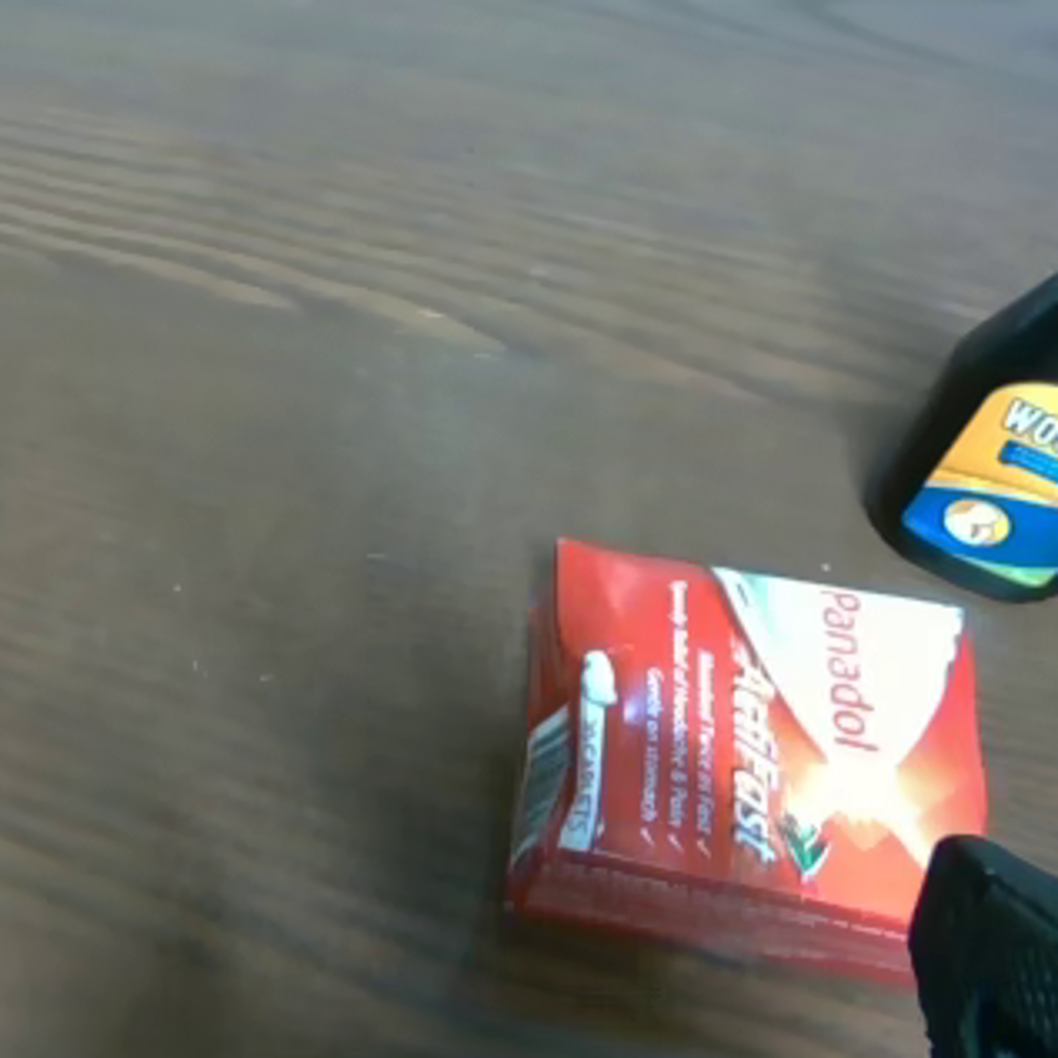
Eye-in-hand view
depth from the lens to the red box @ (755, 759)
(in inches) about 7.7 inches
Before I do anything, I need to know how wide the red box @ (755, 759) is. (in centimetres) about 8.3 centimetres
